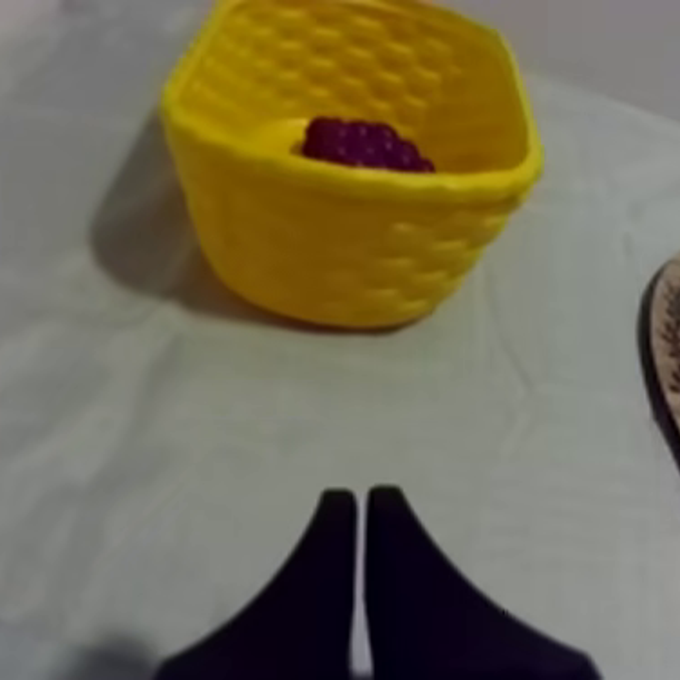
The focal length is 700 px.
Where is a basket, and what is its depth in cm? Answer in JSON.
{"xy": [342, 245], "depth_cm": 32.5}
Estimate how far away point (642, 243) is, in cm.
46.9
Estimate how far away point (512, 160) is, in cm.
35.4
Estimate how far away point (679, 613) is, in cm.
28.2
